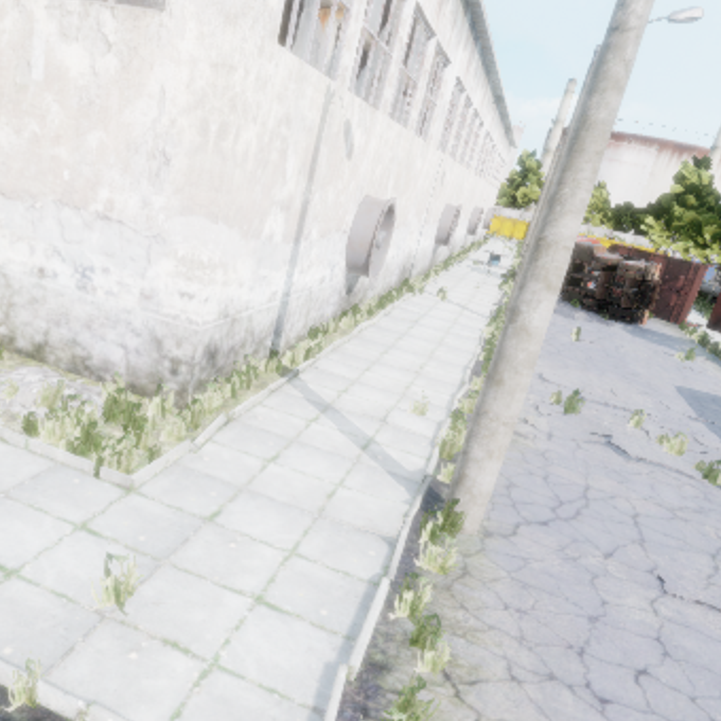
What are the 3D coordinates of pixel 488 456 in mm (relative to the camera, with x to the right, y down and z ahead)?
(1487, 1188, 8435)

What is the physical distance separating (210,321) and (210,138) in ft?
8.57

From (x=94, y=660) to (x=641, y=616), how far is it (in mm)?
5962

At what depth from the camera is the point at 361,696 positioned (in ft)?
17.8

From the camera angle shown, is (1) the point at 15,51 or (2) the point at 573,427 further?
(2) the point at 573,427

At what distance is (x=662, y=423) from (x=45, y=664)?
49.1 feet

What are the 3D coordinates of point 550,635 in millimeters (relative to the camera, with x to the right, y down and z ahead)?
(1864, 2788, 7040)

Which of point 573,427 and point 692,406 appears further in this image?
point 692,406

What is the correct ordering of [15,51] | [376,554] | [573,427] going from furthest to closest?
[573,427] → [15,51] → [376,554]

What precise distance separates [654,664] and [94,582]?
5518 millimetres

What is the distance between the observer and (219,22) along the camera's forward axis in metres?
8.95

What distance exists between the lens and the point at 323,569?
23.1ft

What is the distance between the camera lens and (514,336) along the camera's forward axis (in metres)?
8.13

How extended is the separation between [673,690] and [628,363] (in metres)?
17.8

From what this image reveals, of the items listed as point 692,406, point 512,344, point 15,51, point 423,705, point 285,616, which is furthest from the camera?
point 692,406

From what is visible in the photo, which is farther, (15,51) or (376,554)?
(15,51)

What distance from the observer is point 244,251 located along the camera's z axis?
10.8 meters

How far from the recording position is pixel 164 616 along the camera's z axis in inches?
222

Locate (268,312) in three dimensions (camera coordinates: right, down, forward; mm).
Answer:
(-1802, -875, 12788)

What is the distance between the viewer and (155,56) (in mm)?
9215

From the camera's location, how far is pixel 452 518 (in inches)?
335

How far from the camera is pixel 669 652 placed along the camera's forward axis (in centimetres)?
735

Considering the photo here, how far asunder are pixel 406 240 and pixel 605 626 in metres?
20.1
